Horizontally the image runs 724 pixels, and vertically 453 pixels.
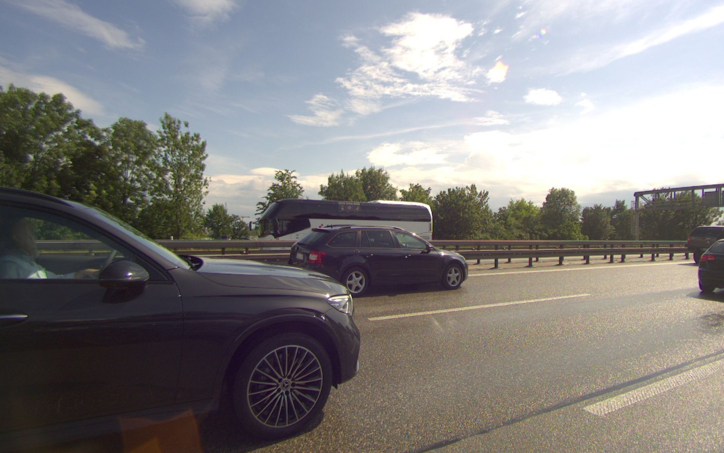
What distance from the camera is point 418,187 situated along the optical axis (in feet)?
200

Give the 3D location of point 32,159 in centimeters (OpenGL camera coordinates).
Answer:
(-2503, 491, -3011)

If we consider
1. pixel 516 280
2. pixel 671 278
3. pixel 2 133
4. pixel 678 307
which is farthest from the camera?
pixel 2 133

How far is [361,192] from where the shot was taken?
139 ft

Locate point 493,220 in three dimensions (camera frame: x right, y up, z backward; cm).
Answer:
(1745, 76, -5134)

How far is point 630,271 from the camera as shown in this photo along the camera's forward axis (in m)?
13.5

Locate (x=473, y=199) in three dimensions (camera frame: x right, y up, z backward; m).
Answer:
(14.98, 3.50, -52.11)

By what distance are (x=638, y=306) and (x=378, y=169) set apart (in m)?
40.2

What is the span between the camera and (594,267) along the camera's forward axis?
14.3m

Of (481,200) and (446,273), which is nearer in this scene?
(446,273)

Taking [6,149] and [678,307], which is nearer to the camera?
[678,307]

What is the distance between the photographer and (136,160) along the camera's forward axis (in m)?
31.5

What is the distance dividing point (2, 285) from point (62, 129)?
3560 cm

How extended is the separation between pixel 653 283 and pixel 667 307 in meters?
3.97

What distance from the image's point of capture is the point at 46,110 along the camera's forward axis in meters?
29.9

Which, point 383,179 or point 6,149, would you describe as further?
point 383,179

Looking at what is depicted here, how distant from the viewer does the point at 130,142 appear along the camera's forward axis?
30787 mm

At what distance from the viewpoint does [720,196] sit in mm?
51655

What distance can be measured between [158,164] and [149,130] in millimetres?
3693

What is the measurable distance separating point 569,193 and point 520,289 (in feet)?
192

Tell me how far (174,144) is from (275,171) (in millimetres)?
16214

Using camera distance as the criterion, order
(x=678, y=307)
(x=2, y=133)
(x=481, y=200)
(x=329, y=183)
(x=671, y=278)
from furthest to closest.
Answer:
(x=481, y=200)
(x=329, y=183)
(x=2, y=133)
(x=671, y=278)
(x=678, y=307)

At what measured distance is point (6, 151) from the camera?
30.2m
